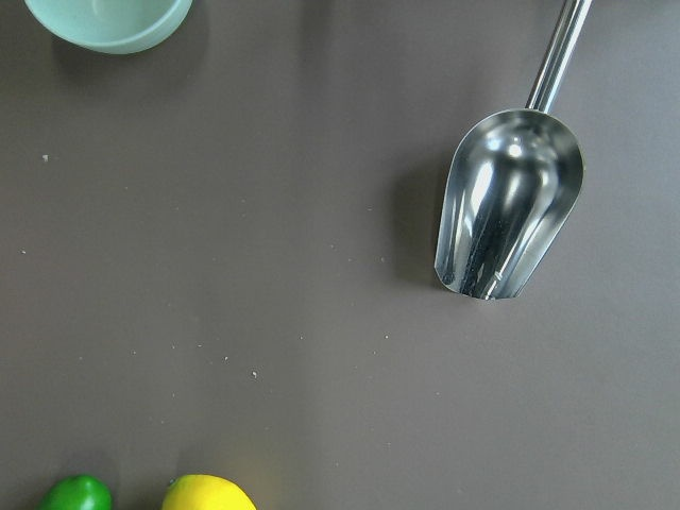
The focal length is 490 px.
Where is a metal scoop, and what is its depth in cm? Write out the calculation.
Location: (511, 207)
Edges: (468, 132), (583, 162)
Apparent size = √((583 − 468)² + (162 − 132)²) = 119 px
Physical size ≈ 8.5 cm
Depth = focal length × physical size ÷ apparent size = 490 × 8.5 ÷ 119 = 35.0 cm
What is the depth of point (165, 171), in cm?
41.2
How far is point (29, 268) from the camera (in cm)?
41.4
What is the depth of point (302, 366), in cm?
40.3
